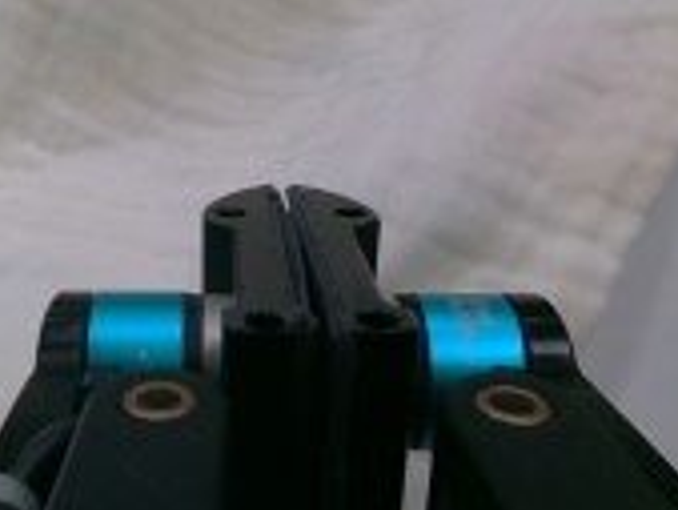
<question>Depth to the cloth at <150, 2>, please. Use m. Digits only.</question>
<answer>0.19</answer>
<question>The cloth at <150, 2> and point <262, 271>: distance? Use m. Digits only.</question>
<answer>0.11</answer>
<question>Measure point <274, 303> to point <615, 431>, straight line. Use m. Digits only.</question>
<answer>0.03</answer>
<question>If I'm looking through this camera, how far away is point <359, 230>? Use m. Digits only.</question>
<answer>0.11</answer>
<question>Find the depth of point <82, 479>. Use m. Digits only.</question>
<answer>0.06</answer>
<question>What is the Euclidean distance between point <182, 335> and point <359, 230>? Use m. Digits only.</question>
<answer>0.03</answer>
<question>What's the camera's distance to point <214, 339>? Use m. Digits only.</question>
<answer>0.09</answer>
